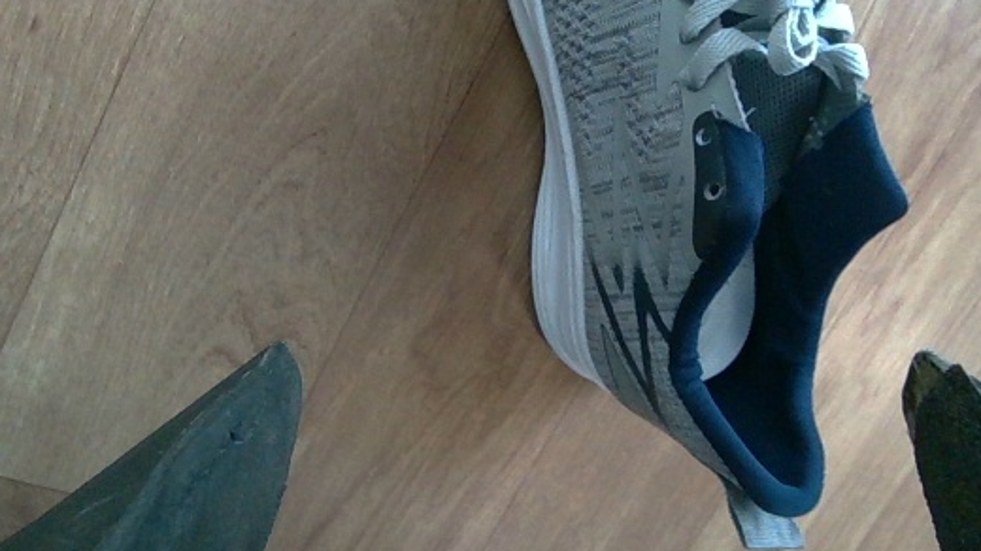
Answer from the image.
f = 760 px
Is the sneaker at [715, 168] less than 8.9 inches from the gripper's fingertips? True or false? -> True.
